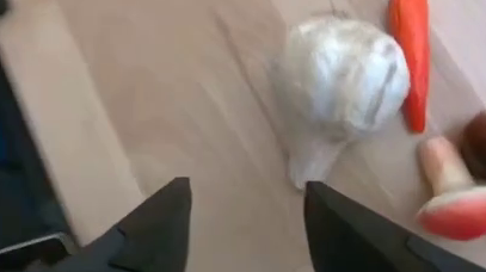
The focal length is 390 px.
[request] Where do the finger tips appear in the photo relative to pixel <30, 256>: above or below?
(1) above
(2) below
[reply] 1
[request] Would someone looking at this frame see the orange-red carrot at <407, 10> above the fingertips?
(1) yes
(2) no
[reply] 1
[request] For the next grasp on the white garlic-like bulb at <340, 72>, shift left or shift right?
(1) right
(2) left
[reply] 1
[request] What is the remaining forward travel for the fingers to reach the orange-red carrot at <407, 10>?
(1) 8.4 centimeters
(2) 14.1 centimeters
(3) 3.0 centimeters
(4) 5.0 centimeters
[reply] 4
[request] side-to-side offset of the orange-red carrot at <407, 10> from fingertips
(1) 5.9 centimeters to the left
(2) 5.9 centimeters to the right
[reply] 2
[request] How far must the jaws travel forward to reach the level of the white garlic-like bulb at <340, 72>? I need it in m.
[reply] 0.018 meters
